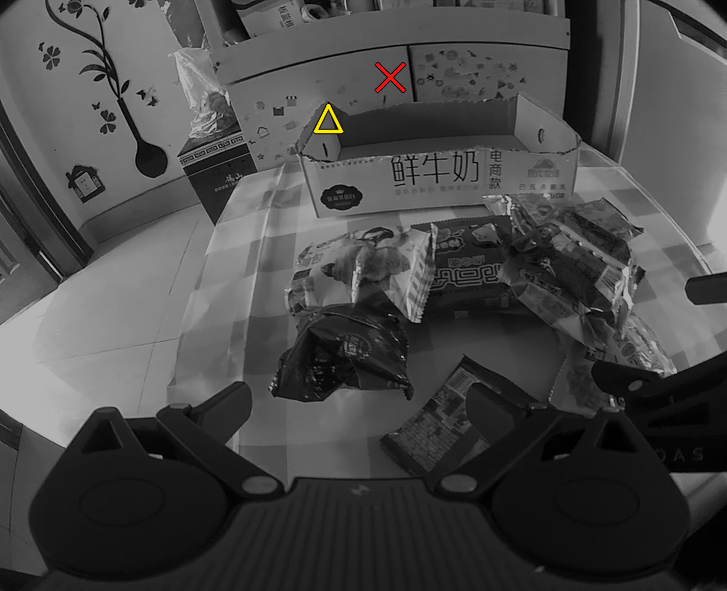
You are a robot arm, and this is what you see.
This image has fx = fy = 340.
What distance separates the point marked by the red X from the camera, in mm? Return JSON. {"result_mm": 402}
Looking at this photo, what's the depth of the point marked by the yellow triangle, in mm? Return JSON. {"result_mm": 418}
